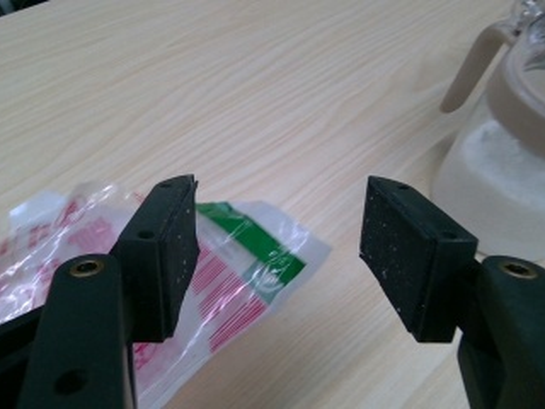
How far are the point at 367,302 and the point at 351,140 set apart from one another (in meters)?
0.122

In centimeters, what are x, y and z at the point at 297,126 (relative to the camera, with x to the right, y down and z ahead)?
(1.8, -5.8, 27.9)

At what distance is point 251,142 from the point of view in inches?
10.60

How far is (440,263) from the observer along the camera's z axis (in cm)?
7.8

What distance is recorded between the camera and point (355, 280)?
8.18 inches

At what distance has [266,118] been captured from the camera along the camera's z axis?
28.4cm

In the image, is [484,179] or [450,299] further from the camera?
[484,179]

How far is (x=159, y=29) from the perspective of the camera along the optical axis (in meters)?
0.358

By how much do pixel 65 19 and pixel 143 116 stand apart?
0.190 metres

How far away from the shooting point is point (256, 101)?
0.969 feet

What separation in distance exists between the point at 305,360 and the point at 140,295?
0.129 meters

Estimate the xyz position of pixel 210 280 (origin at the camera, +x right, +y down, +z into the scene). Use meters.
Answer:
(-0.025, 0.031, 0.148)

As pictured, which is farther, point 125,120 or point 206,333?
point 125,120

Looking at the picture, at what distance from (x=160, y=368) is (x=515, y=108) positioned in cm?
17.6

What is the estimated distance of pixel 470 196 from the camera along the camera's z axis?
0.200 m

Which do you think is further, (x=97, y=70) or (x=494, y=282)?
(x=97, y=70)

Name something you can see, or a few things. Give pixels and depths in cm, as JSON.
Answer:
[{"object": "jar", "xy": [542, 154], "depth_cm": 15.8}]

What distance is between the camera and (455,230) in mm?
80
